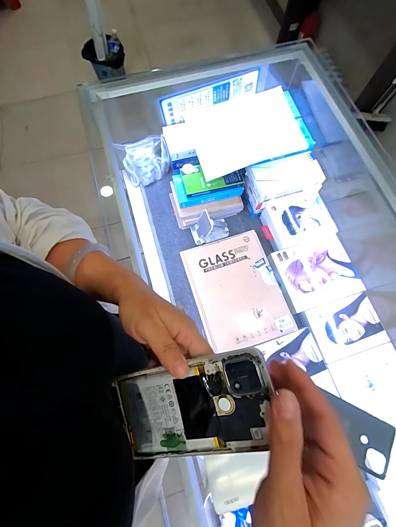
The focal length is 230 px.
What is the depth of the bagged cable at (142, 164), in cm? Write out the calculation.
Opposite edges: (123, 167), (169, 155)
Actual size across the line of sight ≈ 15.0 cm
Size in the image = √((169 - 123)² + (167 - 155)²) = 48 px
Depth = focal length · actual size / size in the image = 230 · 15.0 / 48 = 71.9 cm
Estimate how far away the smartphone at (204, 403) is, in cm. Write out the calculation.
Opposite edges: (117, 392), (273, 392)
Actual size across the line of sight ≈ 13.1 cm
Size in the image = 273 - 117 = 156 px
Depth = focal length · actual size / size in the image = 230 · 13.1 / 156 = 19.3 cm
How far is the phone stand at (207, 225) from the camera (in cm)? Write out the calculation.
Opposite edges: (191, 235), (226, 223)
Actual size across the line of sight ≈ 10.8 cm
Size in the image = √((226 - 191)² + (235 - 223)²) = 37 px
Depth = focal length · actual size / size in the image = 230 · 10.8 / 37 = 67.1 cm
